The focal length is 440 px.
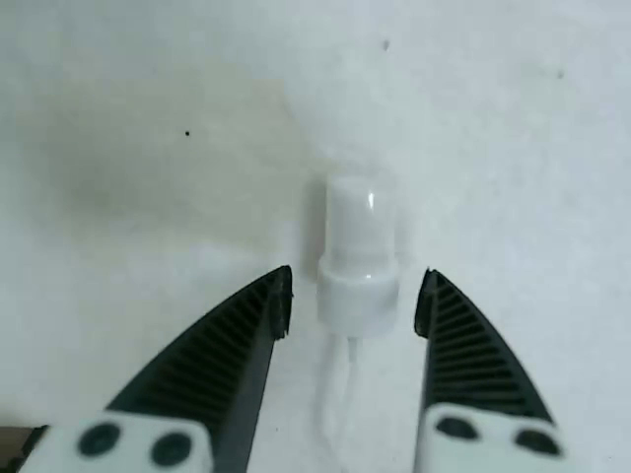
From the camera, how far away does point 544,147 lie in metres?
0.13

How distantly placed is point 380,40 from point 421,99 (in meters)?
0.02

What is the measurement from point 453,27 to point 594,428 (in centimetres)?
15.2

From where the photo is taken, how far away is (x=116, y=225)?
13.8cm

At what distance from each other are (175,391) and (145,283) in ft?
0.22

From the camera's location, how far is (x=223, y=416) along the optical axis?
84 millimetres

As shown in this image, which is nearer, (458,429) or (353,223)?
(458,429)

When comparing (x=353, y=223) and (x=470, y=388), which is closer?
(x=470, y=388)

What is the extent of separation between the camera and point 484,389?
0.280 ft

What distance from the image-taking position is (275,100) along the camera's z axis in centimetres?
12.2

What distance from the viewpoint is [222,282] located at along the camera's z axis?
0.14 meters

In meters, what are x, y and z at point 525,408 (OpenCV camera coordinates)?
(0.036, 0.031, 0.080)

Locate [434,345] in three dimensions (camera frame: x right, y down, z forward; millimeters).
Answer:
(24, 24, 99)

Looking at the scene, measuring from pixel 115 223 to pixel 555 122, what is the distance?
0.13 m

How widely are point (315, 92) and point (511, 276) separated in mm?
84

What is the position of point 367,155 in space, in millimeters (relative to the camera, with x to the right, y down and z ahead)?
(12, -23, 128)

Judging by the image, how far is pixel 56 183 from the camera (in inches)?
5.22

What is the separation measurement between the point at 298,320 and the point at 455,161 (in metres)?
0.07

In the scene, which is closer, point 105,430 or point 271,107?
point 105,430

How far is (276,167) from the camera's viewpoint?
5.10 inches

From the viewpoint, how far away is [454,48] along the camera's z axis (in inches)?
4.57
